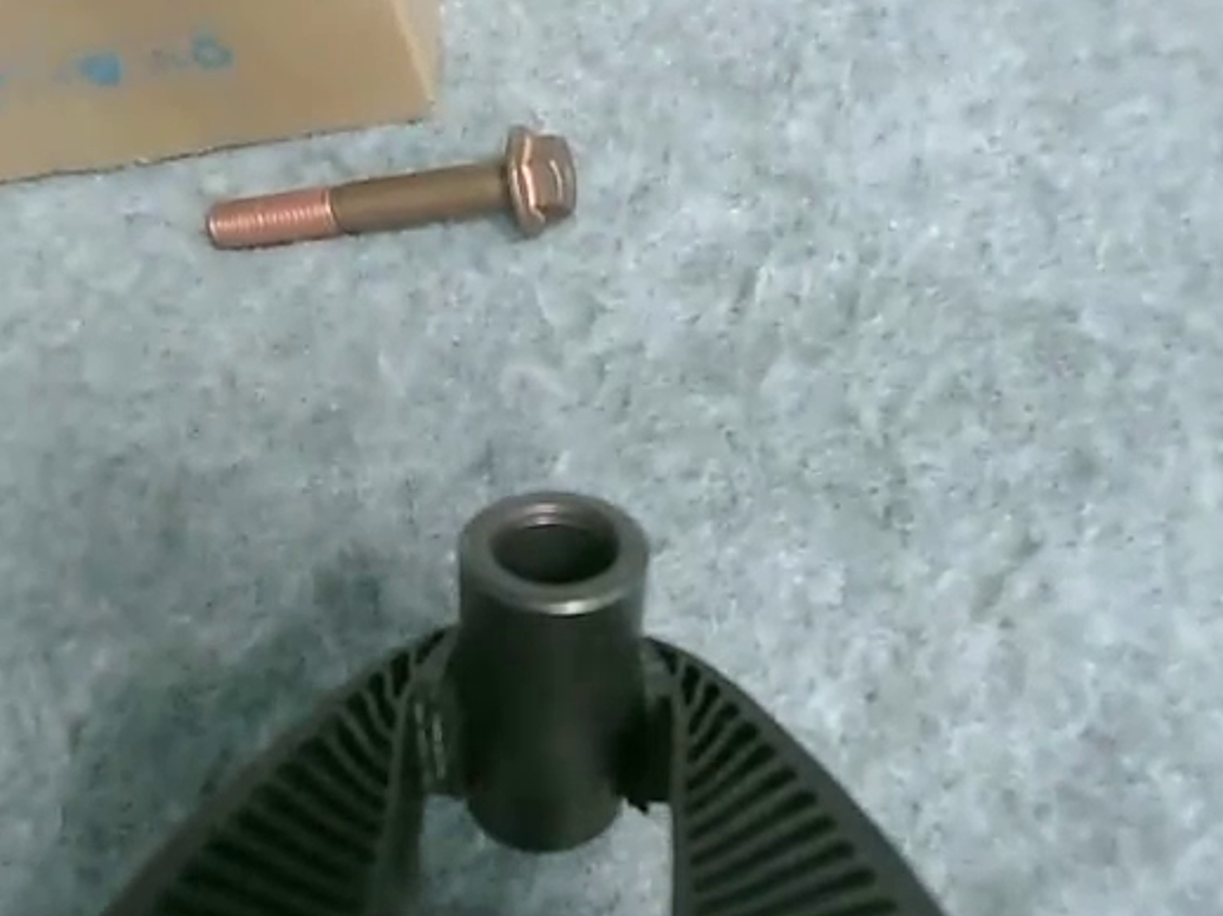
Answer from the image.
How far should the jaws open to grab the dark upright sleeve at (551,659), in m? I'd put it at 0.022 m.
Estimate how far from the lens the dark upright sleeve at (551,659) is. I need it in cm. Around 10.7 cm.
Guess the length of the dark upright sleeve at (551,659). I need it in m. That's around 0.041 m.
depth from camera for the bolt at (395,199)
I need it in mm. About 210 mm from the camera.
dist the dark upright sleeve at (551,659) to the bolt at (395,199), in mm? Best guess: 130 mm.
